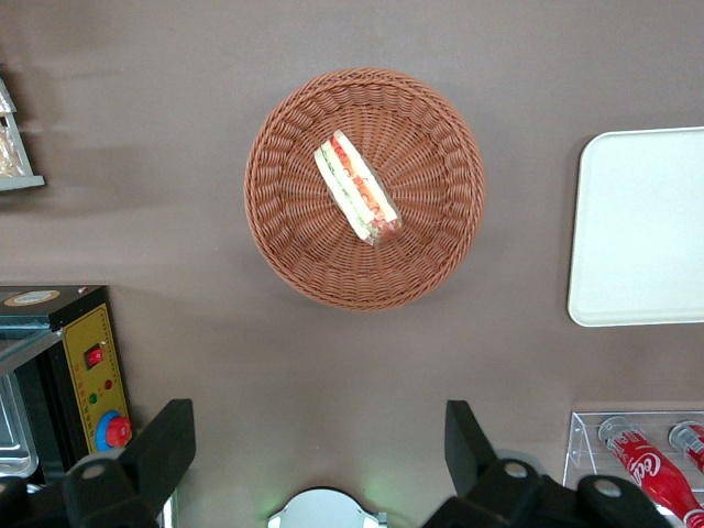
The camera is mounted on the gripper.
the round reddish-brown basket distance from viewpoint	57 cm.
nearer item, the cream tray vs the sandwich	The sandwich.
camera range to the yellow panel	56 cm.
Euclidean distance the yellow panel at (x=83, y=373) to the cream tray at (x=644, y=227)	77 cm.
